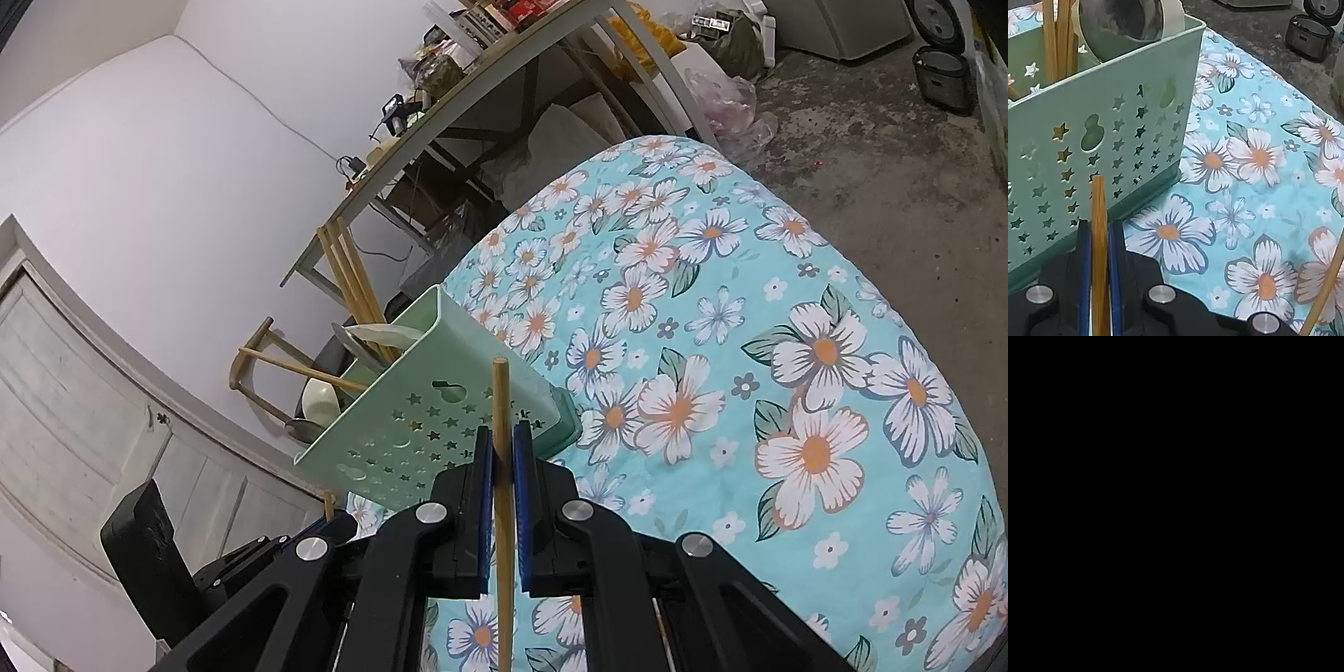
Depth estimate for the metal spoon near 1120,12, please. Give it in millimetres. Leave out the unit.
156
I'm checking: the spot at pixel 1135,31 further than 80 mm from the camera? Yes or no?
yes
Could you tell me how far apart the spot at pixel 1128,83 and the metal spoon near 1120,12 really are, in millimetres? Leave out the unit.
37
The worktop near 1261,195 — depth, in millimetres? Leave out the unit.
290
Let me check the distance from the worktop near 1261,195 to the rice cooker near 1313,21. Give it in millimetres. Leave out the unit.
1671
Can you tell how far the rice cooker near 1313,21 is from the camera, in millimetres? Leave out the unit.
1584
